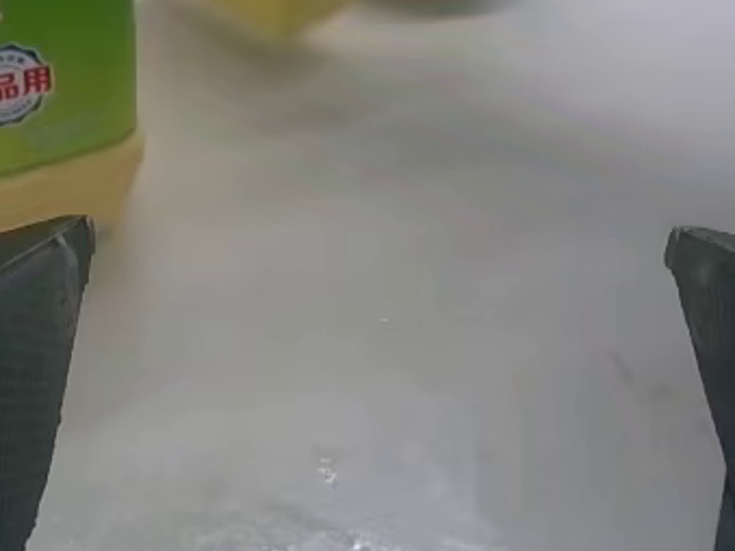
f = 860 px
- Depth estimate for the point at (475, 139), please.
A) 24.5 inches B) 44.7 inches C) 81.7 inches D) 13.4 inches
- D)
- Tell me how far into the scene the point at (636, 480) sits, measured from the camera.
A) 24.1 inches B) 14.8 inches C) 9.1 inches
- C)
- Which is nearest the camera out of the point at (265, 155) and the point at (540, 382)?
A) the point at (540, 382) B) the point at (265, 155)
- A)
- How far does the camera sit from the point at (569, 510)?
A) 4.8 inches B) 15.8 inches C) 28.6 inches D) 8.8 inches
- D)
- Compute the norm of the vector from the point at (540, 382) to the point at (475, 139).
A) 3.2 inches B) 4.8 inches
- B)
